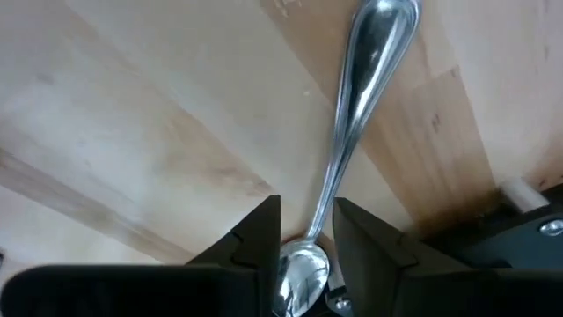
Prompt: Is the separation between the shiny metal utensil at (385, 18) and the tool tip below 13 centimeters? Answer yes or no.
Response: Yes.

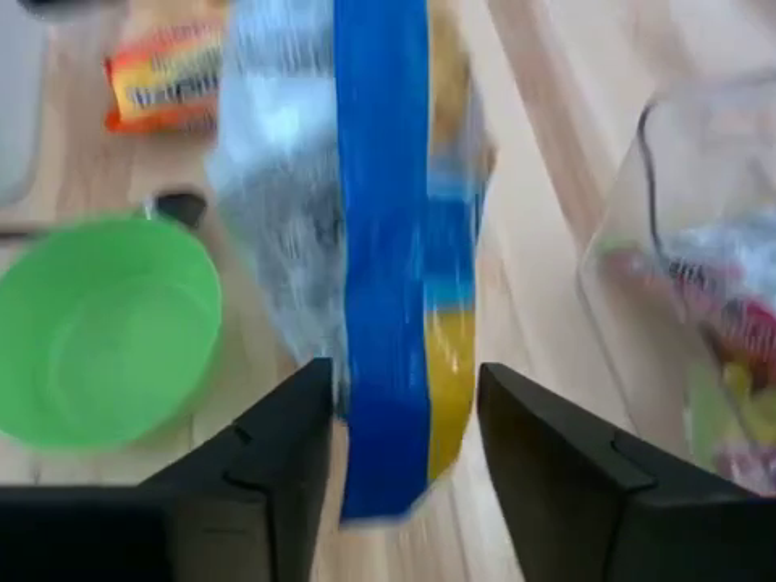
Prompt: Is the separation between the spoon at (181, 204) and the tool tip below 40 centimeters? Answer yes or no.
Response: Yes.

